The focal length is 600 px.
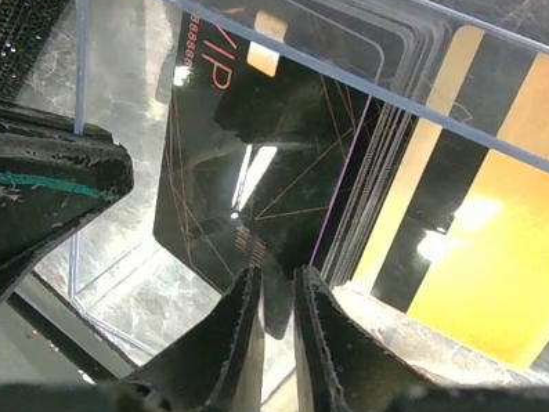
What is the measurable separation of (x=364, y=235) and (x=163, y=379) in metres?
0.106

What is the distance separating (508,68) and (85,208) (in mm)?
102

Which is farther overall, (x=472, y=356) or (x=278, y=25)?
(x=472, y=356)

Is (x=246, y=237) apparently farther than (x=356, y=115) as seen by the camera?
Yes

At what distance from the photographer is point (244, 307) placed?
0.111 meters

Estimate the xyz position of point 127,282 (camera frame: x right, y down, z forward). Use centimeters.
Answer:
(-6.1, 3.2, 25.0)

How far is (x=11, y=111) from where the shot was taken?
0.387ft

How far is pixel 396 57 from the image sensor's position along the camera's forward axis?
0.123 metres

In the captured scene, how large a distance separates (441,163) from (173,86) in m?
0.072

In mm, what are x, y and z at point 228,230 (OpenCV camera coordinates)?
(-12, 6, 153)

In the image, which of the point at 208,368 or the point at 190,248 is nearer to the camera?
the point at 208,368

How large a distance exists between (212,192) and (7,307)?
20.1 centimetres

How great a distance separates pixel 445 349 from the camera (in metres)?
0.192

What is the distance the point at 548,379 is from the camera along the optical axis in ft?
0.578

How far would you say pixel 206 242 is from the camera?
6.23 inches

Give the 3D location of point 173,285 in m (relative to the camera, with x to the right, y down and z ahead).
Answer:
(-0.040, 0.032, 0.237)

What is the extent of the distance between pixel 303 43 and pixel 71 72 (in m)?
0.123

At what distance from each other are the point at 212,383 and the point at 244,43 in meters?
0.080

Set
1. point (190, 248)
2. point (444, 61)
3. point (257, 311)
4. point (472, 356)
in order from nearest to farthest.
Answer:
point (257, 311), point (444, 61), point (190, 248), point (472, 356)

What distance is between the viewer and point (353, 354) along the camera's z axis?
88mm

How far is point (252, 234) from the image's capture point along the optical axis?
15.0cm

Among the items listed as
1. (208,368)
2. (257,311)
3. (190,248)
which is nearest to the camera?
(208,368)

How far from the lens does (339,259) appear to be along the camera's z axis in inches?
6.57
